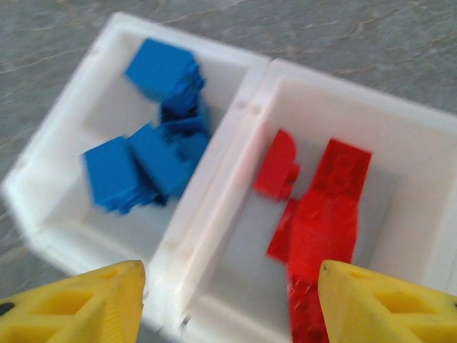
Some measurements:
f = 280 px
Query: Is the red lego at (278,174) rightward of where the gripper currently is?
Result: Yes
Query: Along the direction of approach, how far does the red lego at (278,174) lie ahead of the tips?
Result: 0.103 m forward.
